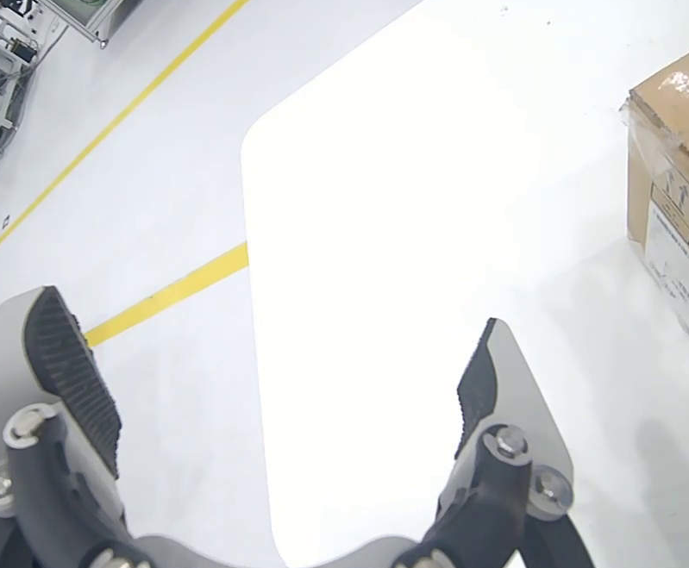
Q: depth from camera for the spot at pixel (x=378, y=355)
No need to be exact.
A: It's about 40cm away.
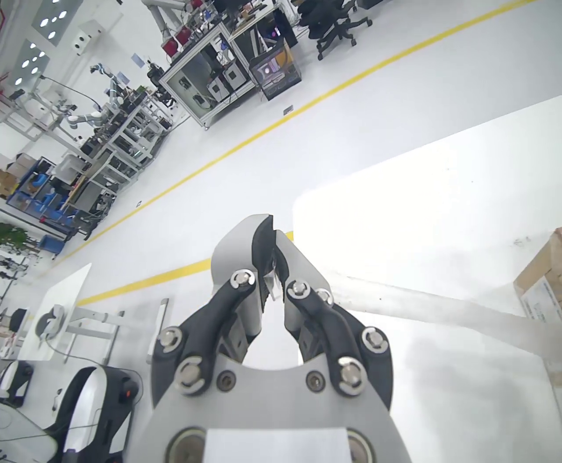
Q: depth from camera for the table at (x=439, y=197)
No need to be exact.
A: It's about 41cm away.
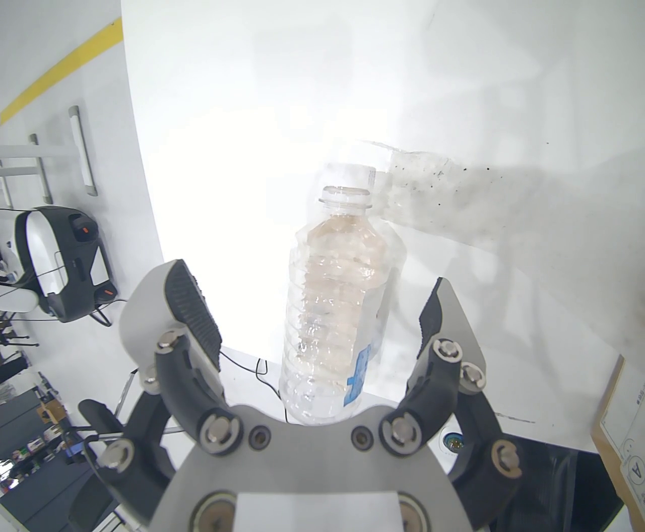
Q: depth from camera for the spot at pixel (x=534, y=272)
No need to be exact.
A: It's about 14cm away.
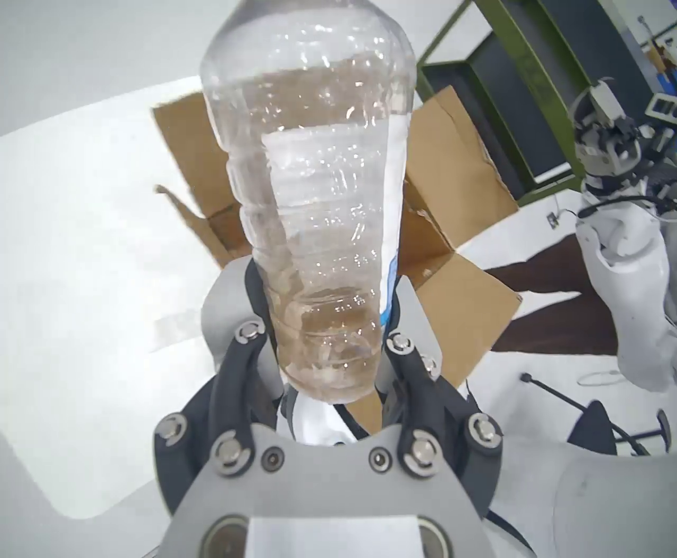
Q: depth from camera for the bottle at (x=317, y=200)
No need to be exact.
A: It's about 8cm away.
